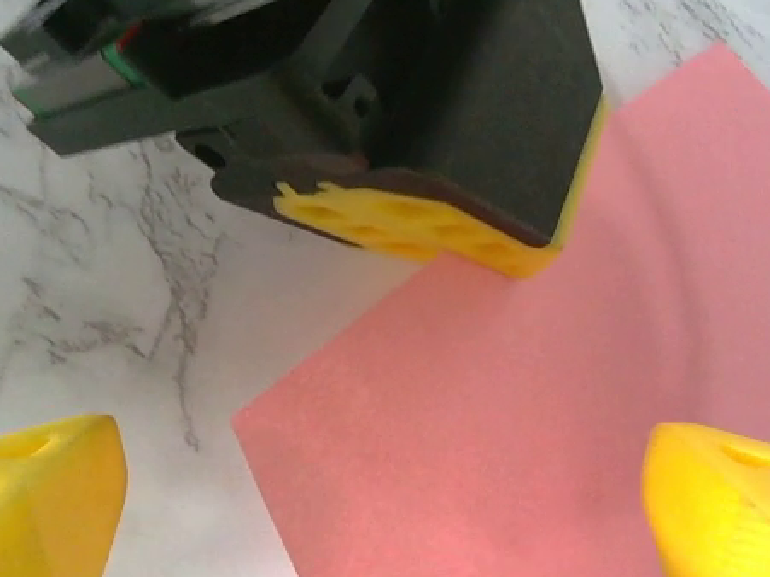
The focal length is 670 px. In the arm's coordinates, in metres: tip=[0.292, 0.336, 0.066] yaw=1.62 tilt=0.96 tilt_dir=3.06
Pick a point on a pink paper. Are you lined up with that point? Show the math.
Pink paper: at (453, 453)
Spot straight below the gripper: (339, 493)
Error right in the image ≈ 0.024 m
Error up in the image ≈ 0.008 m
Image right, in the arm's axes = (cos(yaw), sin(yaw)) = (cos(1.62), sin(1.62)) = (-0.049, 0.999)
Image up, in the arm's axes = (-sin(yaw), cos(yaw)) = (-0.999, -0.049)
Move = error right * image right + error up * image up = 0.024 * (-0.049, 0.999) + 0.008 * (-0.999, -0.049) = (-0.009, 0.024) m
New position = tip + move = (0.292, 0.336) + (-0.009, 0.024) = (0.283, 0.360) m
Length of the move = sqrt((-0.009)^2 + 0.024^2) = 0.026 m
Lined up (within 0.02 m)? 0.026 >= 0.02, so no
